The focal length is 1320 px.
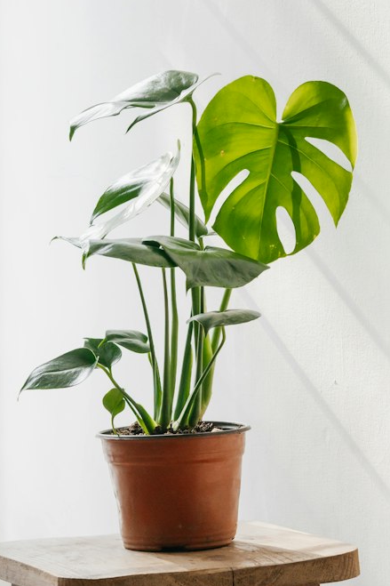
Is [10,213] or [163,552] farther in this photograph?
[10,213]

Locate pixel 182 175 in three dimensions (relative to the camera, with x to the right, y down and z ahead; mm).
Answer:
(-15, -145, 1638)

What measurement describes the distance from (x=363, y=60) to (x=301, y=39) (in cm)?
12

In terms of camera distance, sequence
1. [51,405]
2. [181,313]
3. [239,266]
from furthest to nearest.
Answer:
[51,405]
[181,313]
[239,266]

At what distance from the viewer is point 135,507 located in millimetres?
1189

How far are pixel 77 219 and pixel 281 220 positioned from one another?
1.63 feet

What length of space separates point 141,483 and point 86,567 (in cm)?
10

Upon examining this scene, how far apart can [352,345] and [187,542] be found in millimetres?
307

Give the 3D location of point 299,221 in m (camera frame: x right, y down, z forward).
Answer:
(0.10, -0.07, 1.22)

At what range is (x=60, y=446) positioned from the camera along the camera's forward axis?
1920mm

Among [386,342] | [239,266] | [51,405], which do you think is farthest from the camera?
[51,405]

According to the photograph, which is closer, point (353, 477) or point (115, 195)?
point (115, 195)

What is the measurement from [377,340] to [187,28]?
1.71ft

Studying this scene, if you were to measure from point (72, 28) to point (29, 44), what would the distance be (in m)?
0.15

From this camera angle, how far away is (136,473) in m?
1.18

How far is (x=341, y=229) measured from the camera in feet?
4.55

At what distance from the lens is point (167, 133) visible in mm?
1675

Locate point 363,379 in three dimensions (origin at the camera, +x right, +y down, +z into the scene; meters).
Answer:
(0.17, 0.09, 1.35)

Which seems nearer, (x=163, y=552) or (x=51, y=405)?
(x=163, y=552)

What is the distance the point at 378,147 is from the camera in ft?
4.37

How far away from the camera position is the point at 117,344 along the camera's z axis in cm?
119

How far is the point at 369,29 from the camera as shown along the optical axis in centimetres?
134

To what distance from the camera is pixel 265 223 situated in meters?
1.22
